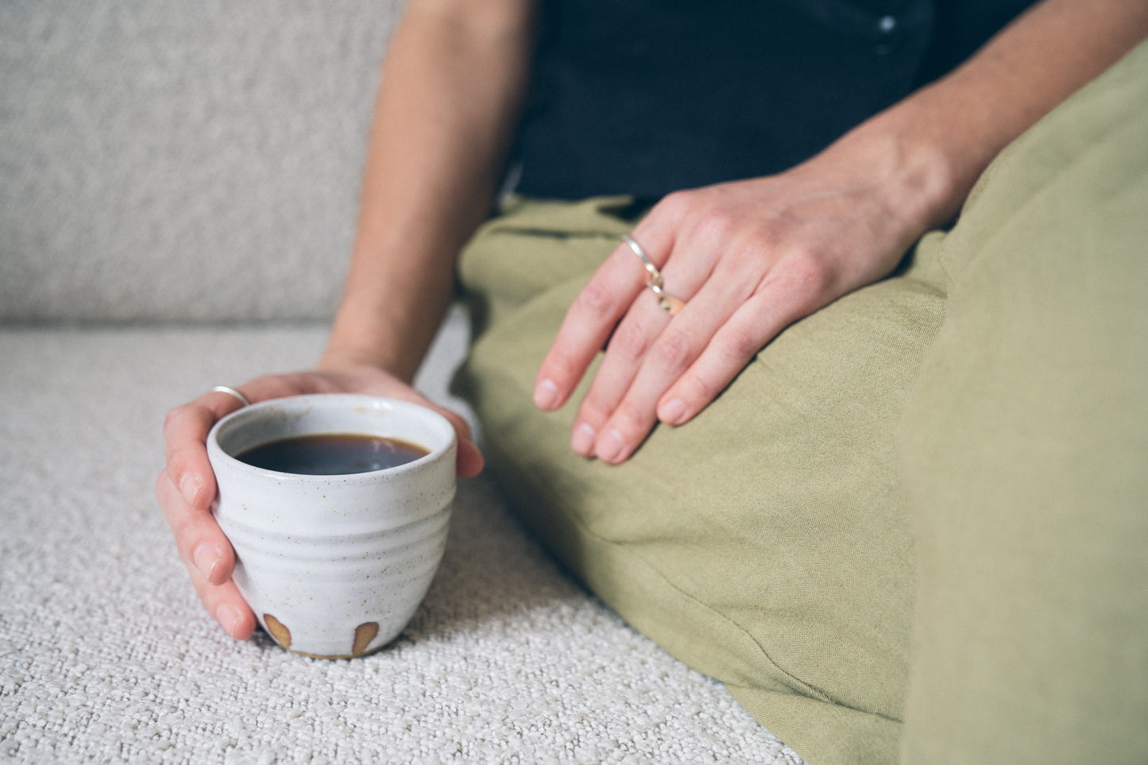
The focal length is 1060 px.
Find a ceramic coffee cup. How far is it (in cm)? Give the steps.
Pixel: (334, 520)
Edge pixels: (330, 394), (338, 656)
Size in the image = sqrt((338 - 330)^2 + (656 - 394)^2) = 262 px
Real size: about 8.9 cm
Distance = focal length * real size / size in the image = 1060 * 8.9 / 262 = 36.0 cm
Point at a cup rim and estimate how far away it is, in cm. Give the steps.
Pixel: (324, 402)
Edge pixels: (206, 439), (453, 430)
Size in the image = sqrt((453 - 206)^2 + (439 - 430)^2) = 247 px
Real size: about 8.8 cm
Distance = focal length * real size / size in the image = 1060 * 8.8 / 247 = 37.8 cm
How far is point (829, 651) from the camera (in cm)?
34.7
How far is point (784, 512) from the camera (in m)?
0.35
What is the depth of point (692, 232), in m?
0.41
